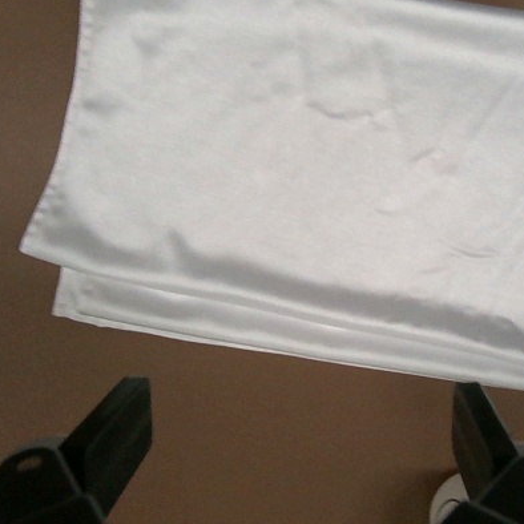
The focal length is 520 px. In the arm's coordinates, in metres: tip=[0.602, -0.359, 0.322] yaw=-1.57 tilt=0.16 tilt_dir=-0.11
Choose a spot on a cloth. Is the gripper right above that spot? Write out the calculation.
Cloth: pixel (311, 165)
Spot straight below the gripper: (319, 301)
Error right in the picture ≈ -0.005 m
Error up in the picture ≈ 0.127 m
Picture right, in the arm's axes = (cos(yaw), sin(yaw)) = (cos(-1.57), sin(-1.57)) = (0.001, -1.000)
Picture up, in the arm's axes = (-sin(yaw), cos(yaw)) = (1.000, 0.001)
Move = error right * picture right + error up * picture up = -0.005 * (0.001, -1.000) + 0.127 * (1.000, 0.001) = (0.127, 0.005) m
Target = tip + move = (0.602, -0.359) + (0.127, 0.005) = (0.729, -0.354) m
Distance to move = sqrt(0.127^2 + 0.005^2) = 0.127 m
Lined up (within 0.02 m)? 0.127 >= 0.02, so no
